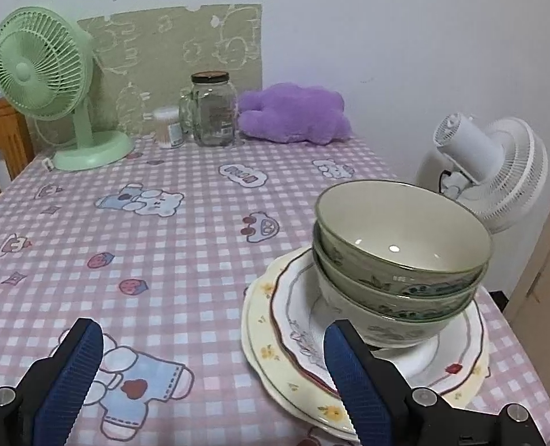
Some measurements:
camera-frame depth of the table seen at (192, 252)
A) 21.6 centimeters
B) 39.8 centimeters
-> B
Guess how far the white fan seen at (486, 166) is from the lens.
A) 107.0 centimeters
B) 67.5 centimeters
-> B
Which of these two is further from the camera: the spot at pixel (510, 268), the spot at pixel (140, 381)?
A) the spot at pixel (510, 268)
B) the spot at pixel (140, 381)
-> A
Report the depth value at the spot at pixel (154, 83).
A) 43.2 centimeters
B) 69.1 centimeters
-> B
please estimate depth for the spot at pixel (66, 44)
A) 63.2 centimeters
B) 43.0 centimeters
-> B
